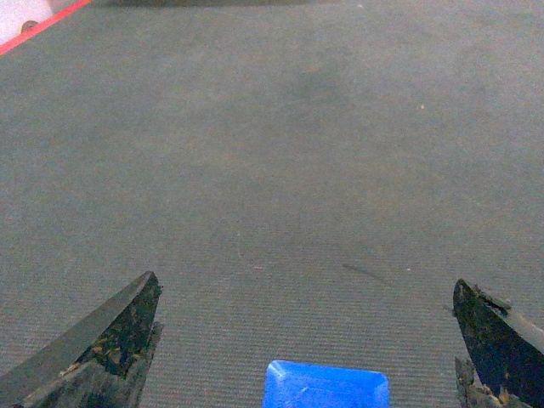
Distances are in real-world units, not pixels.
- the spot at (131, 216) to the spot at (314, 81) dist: 12.4 in.
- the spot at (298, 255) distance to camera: 10.3 in.
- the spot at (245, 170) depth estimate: 13.3 in.
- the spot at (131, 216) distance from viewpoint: 11.8 in.
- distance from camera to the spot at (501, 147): 13.9 in.
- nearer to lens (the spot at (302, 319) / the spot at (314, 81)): The spot at (302, 319).
